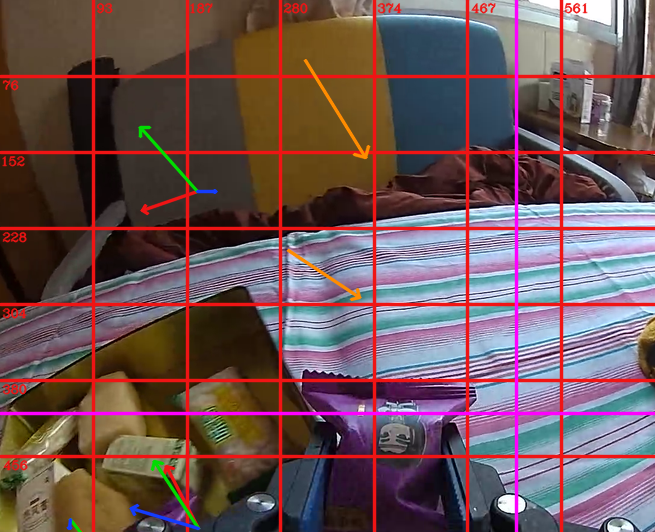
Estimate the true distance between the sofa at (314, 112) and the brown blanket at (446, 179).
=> 0.443 m
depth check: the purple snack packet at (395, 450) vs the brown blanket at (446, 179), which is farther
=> the brown blanket
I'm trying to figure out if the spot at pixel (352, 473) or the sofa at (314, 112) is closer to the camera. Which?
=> the spot at pixel (352, 473)
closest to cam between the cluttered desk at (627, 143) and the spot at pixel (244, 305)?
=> the spot at pixel (244, 305)
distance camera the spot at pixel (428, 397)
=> 0.108 m
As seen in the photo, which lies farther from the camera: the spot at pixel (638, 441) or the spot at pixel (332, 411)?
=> the spot at pixel (638, 441)
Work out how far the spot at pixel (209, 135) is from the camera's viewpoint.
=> 0.900 m
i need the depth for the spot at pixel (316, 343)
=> 0.311 m
